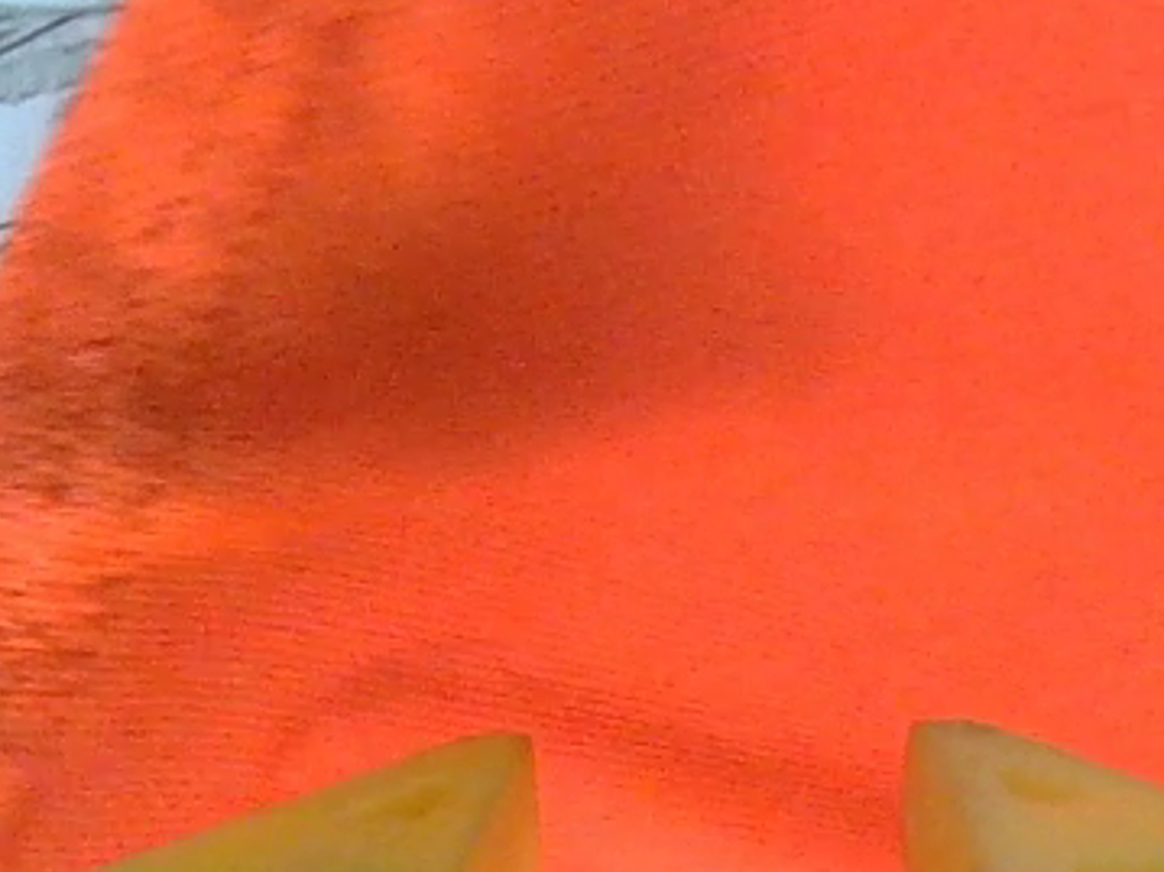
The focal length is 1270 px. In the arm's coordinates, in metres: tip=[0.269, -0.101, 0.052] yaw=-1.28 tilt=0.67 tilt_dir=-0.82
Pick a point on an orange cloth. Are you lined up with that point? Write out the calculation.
Orange cloth: at (851, 147)
Spot straight below the gripper: (485, 621)
Offset right in the picture ≈ 0.047 m
Offset up in the picture ≈ 0.044 m
Picture right, in the arm's axes = (cos(yaw), sin(yaw)) = (cos(-1.28), sin(-1.28)) = (0.287, -0.958)
Picture up, in the arm's axes = (-sin(yaw), cos(yaw)) = (0.958, 0.287)
Move = offset right × picture right + offset up × picture up = 0.047 × (0.287, -0.958) + 0.044 × (0.958, 0.287) = (0.056, -0.032) m
Target = tip + move = (0.269, -0.101) + (0.056, -0.032) = (0.325, -0.133) m
Length of the move = √(0.056² + (-0.032)²) = 0.064 m
Lined up (within 0.02 m)? 0.064 ≥ 0.02, so no
